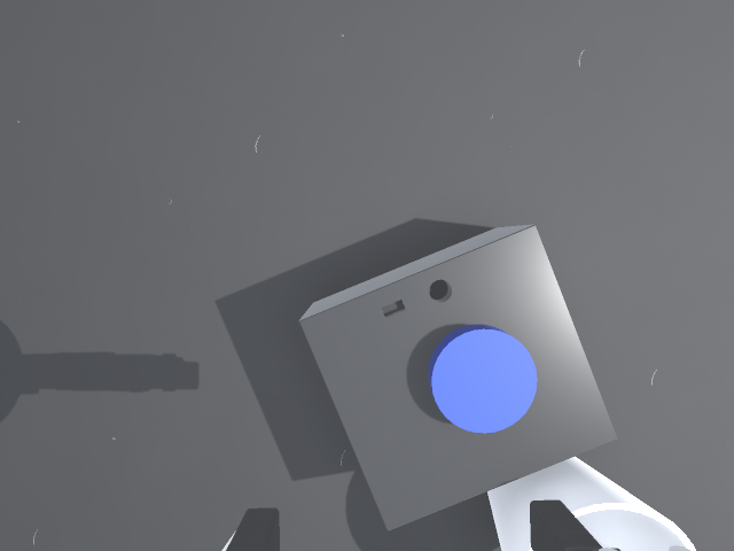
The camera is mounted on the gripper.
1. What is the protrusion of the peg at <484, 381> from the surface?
14 mm
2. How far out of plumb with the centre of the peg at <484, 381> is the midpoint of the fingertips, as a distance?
46 mm
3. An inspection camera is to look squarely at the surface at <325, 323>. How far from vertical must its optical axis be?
0 deg
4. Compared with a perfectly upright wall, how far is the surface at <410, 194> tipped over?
90 deg
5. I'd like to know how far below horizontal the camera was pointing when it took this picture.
86 deg
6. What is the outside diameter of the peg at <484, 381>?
48 mm
